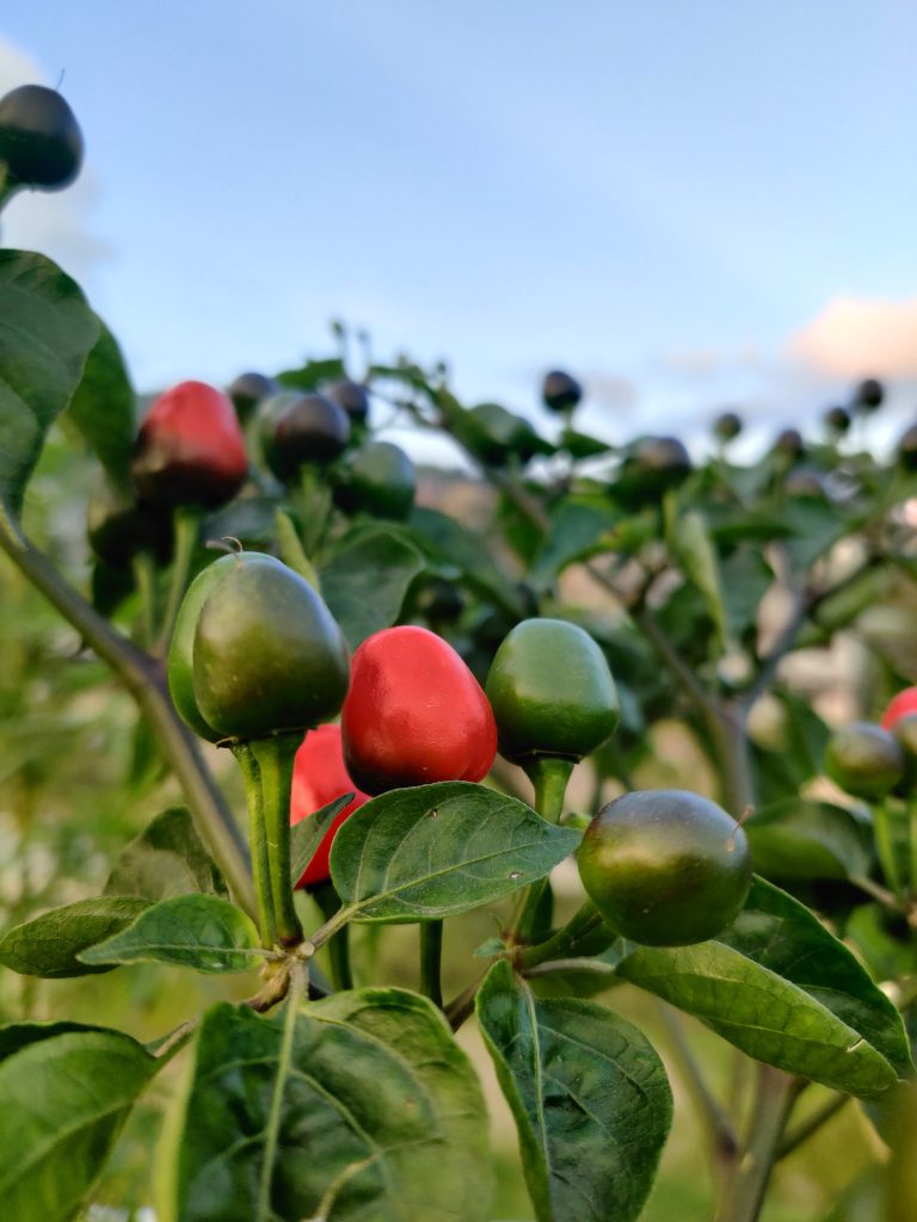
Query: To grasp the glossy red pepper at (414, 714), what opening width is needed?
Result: 1.8 cm
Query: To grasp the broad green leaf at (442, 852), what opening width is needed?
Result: 1.4 cm
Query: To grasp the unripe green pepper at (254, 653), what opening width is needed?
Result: 1.8 cm
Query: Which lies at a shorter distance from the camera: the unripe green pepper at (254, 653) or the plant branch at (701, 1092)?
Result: the unripe green pepper
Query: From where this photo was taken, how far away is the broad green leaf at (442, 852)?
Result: 18.8 cm
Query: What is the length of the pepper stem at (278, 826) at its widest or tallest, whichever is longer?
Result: 2.3 cm
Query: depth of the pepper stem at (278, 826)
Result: 18.4 cm
